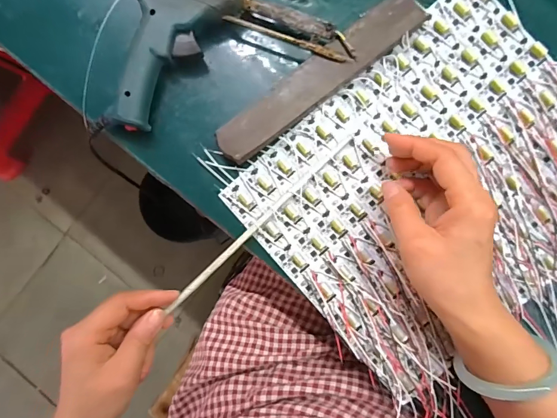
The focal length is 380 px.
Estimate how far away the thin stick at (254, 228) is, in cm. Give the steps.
Edges: (164, 312), (355, 129)
Actual size ≈ 22.9 cm
Size in pixels = √((355 - 164)² + (312 - 129)²) = 265 px
Depth = focal length × actual size / size in pixels = 380 × 22.9 / 265 = 32.8 cm
